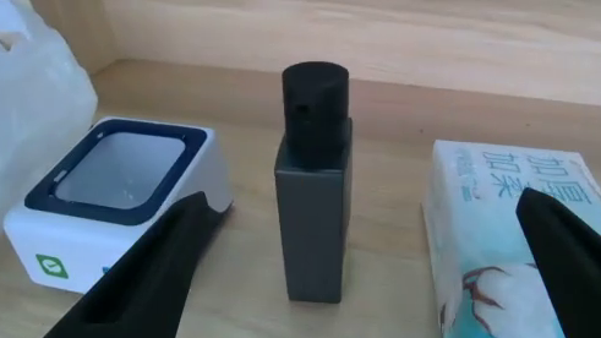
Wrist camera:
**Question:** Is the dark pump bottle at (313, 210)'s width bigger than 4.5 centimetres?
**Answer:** no

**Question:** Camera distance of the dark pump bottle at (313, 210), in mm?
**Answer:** approximately 191 millimetres

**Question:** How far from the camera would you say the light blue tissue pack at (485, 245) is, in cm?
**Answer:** approximately 20.2 centimetres

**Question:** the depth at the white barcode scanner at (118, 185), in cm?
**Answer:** approximately 25.3 centimetres

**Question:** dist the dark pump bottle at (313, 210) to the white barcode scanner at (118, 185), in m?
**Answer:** approximately 0.143 metres

